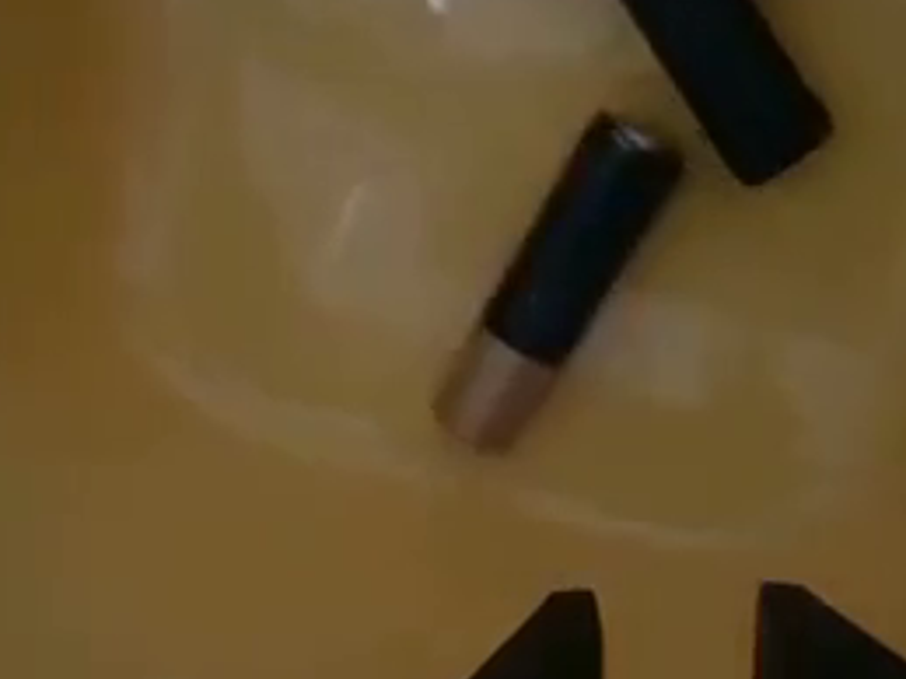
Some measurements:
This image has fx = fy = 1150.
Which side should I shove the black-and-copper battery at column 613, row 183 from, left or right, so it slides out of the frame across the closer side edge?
left
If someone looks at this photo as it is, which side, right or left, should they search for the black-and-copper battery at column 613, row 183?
right
